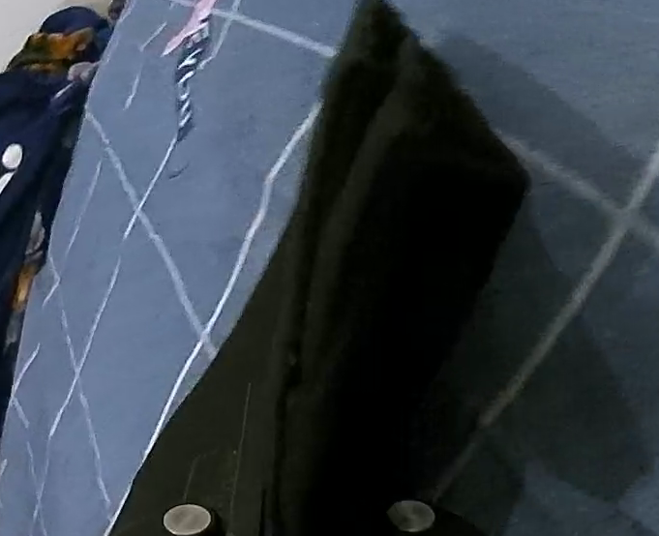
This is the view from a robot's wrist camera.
I need the depth offset of the surface at (519, 240) relative to the surface at (166, 510), please.
A: 81 mm
B: 45 mm
C: 145 mm
D: 25 mm
B

What distance is there between the surface at (166, 510) and the surface at (638, 400)?
A: 84 mm
B: 55 mm
A

From where this photo was taken, how far away is the surface at (207, 120)?
A: 729 mm
B: 270 mm
C: 444 mm
D: 1197 mm
B

